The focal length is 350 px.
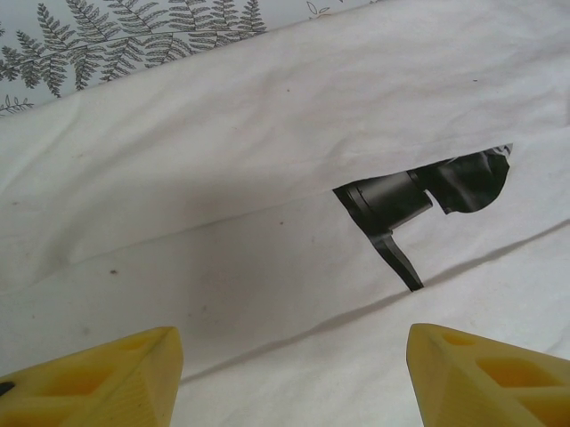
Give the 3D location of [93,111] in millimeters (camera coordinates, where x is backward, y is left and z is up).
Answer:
(-183, 104, 55)

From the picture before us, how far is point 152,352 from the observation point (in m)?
0.08

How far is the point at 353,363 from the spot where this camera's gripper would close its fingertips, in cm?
8.4

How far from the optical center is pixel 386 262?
177 millimetres

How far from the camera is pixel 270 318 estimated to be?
0.16 metres

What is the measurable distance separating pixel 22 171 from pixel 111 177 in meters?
0.04

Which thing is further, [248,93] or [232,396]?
[248,93]

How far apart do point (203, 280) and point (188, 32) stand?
14.4 cm

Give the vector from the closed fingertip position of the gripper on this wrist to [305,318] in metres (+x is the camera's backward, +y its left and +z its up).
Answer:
(-0.072, -0.007, -0.016)

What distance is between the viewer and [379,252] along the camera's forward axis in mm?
178

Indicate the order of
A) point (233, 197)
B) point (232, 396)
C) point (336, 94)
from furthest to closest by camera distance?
1. point (336, 94)
2. point (233, 197)
3. point (232, 396)

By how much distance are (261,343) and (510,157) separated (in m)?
0.17

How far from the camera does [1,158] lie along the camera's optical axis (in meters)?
0.17

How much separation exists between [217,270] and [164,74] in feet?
0.38

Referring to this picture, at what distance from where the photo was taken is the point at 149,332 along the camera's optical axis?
8.6 cm

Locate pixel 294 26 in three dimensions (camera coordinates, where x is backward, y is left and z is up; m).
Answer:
(-0.210, -0.004, 0.115)

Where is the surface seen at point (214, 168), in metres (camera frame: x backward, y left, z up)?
(-0.181, 0.039, 0.024)

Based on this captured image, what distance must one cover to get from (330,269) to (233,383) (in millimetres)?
69

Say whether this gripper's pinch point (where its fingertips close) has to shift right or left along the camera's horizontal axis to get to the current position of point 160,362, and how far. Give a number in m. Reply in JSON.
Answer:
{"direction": "left", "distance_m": 0.031}

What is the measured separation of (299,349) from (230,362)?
0.03 m

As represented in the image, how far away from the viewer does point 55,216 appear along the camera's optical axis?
16.7 cm

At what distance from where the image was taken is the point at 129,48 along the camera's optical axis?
19.5 cm

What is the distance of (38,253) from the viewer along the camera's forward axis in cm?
16.2

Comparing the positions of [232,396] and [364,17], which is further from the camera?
[364,17]

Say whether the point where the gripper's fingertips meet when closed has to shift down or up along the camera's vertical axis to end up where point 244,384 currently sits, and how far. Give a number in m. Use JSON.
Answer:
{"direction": "down", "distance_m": 0.043}

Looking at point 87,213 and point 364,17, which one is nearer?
point 87,213

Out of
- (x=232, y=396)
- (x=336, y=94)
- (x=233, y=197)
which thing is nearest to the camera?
(x=232, y=396)
